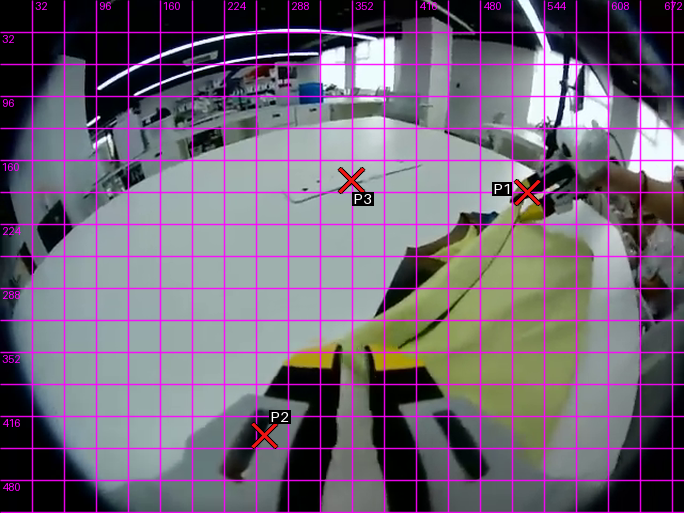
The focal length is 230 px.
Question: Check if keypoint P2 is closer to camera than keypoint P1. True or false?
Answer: True.

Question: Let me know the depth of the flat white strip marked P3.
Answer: 0.379 meters.

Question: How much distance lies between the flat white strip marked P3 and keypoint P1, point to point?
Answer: 0.306 meters.

